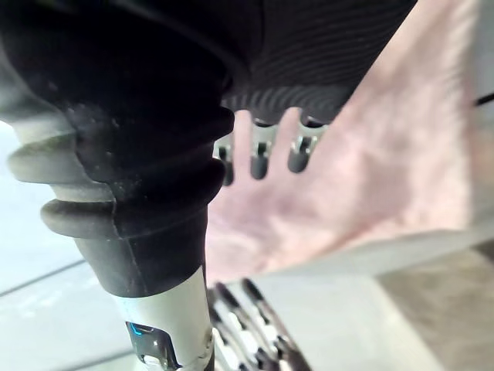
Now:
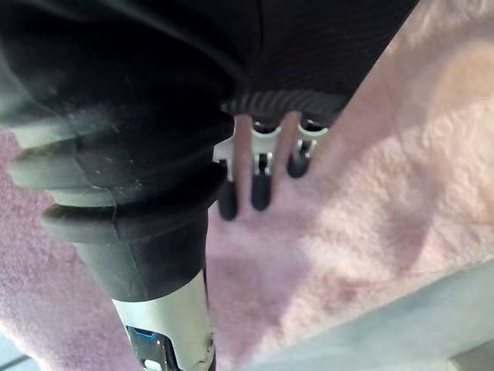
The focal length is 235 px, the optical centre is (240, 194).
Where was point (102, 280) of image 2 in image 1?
on the gripper
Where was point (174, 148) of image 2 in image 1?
on the gripper
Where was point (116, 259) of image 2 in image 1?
on the gripper
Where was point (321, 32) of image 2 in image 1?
on the gripper
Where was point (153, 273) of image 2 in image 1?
on the gripper
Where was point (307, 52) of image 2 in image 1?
on the gripper
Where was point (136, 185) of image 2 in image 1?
on the gripper
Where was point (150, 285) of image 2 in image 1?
on the gripper
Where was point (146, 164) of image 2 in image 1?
on the gripper
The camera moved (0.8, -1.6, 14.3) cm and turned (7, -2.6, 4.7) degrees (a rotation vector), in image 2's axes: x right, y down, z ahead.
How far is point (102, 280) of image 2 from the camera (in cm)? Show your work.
Match in image 1: it moves with the camera, so can't triangulate
Estimated depth ≈ 6.7 cm
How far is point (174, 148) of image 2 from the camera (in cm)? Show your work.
Match in image 1: it moves with the camera, so can't triangulate
Estimated depth ≈ 5.3 cm
